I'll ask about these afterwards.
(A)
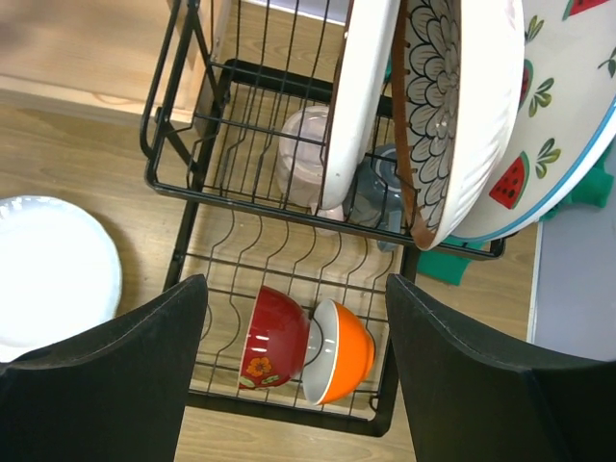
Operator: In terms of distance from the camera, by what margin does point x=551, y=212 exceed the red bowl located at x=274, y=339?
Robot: 170 mm.
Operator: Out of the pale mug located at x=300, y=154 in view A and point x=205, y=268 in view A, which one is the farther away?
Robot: Point x=205, y=268 in view A.
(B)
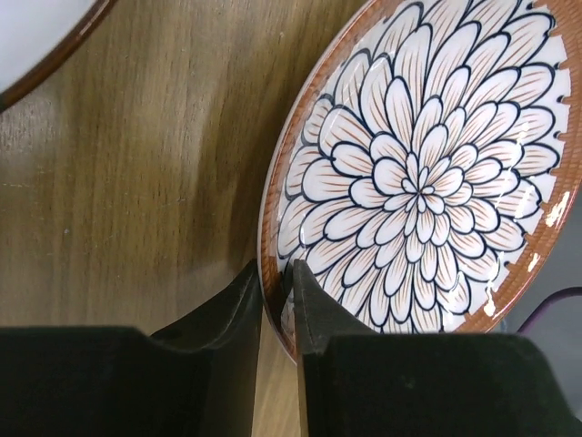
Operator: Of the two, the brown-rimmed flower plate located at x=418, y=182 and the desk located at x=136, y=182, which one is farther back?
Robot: The brown-rimmed flower plate.
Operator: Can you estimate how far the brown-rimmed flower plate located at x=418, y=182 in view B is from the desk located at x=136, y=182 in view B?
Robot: 129 mm.
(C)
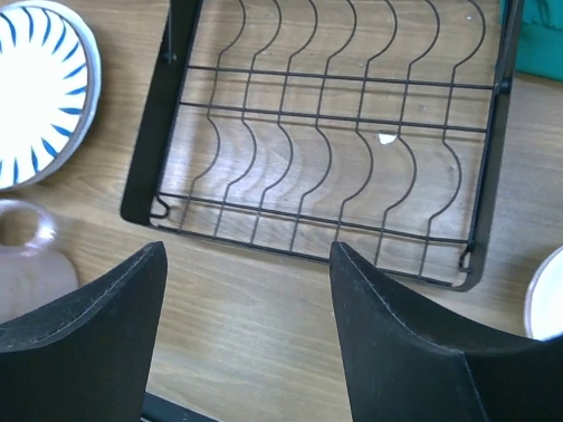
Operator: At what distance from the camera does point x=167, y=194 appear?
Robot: 421 mm.
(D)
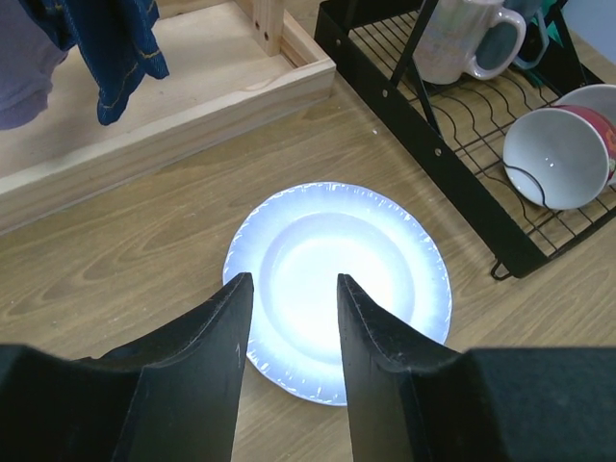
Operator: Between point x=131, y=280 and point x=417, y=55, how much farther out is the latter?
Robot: 133 mm.
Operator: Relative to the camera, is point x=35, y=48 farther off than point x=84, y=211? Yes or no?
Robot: No.
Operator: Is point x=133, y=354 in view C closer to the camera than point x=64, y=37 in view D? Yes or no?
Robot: Yes.
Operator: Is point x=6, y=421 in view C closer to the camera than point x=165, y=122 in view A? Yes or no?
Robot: Yes.
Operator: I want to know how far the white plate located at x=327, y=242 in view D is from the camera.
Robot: 370 mm.
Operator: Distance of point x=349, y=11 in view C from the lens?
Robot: 412 mm.
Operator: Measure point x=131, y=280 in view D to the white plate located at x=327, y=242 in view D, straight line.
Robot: 189 mm.
